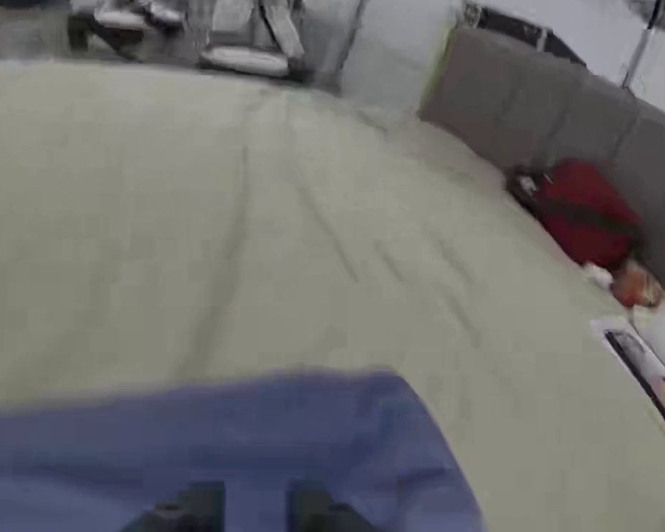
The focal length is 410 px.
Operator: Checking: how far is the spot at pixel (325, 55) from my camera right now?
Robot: 3.377m
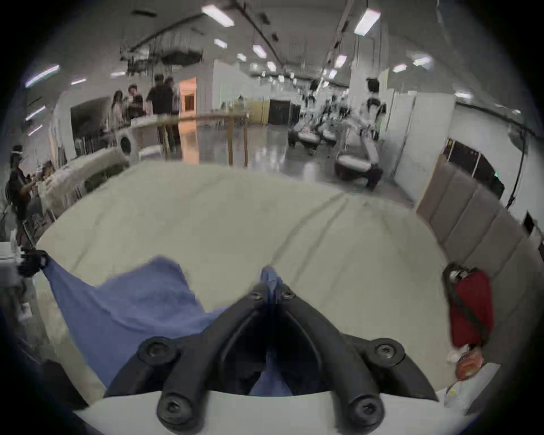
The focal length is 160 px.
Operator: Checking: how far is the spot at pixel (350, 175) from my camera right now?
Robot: 1.966m
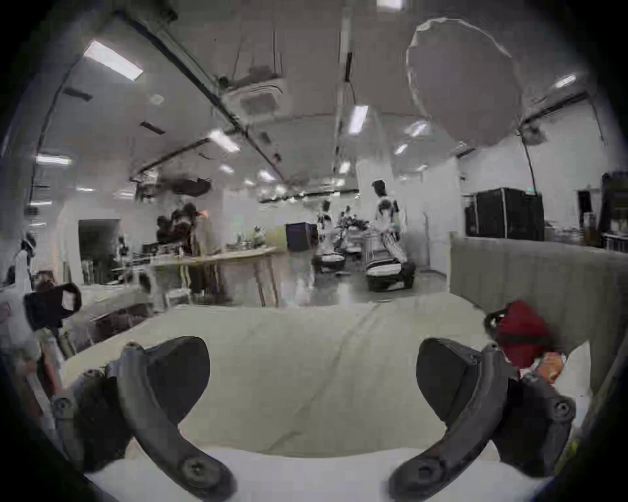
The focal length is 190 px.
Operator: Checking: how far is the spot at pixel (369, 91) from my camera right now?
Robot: 3.924m
